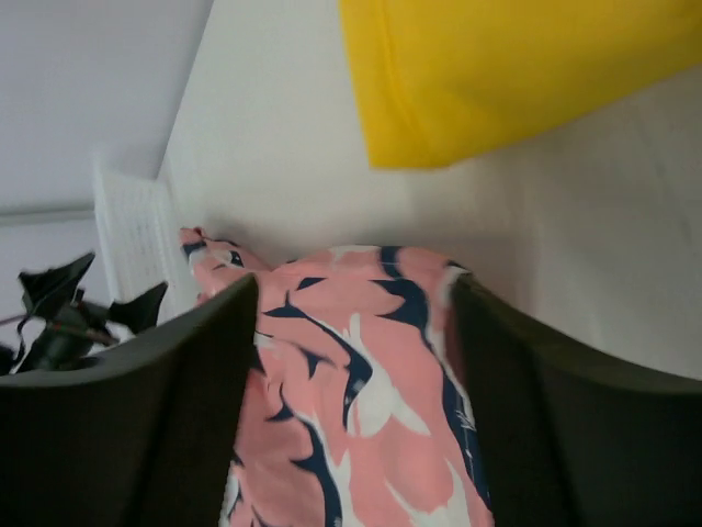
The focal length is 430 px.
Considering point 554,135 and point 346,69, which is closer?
point 554,135

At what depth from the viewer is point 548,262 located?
191 millimetres

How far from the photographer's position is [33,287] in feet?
1.703

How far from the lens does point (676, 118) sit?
15.1 cm

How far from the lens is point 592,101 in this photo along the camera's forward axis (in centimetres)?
15.9

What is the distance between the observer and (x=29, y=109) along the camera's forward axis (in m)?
0.497

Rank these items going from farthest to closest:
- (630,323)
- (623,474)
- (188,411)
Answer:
(630,323) > (188,411) > (623,474)

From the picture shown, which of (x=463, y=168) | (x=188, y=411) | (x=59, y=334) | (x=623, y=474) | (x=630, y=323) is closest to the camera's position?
(x=623, y=474)

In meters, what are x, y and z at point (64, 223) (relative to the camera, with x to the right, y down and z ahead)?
(-0.536, -0.052, 0.847)

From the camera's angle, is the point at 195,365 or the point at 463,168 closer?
the point at 195,365

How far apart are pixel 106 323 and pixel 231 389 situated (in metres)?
0.526

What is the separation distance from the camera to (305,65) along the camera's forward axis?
1.148 feet

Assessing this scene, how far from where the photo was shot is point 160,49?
18.35 inches

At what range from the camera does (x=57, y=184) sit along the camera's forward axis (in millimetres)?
675

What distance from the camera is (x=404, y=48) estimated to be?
20.3cm

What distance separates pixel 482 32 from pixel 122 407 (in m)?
0.172

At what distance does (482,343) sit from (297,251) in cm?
28.4

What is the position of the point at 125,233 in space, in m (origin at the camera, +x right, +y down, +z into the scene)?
(-0.342, -0.028, 0.688)

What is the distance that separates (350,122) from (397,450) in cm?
21.2

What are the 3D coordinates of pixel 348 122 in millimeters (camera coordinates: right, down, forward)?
(1, -90, 309)

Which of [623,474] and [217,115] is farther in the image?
[217,115]

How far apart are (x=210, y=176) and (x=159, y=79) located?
0.393 ft

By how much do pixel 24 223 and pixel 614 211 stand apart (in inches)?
36.62
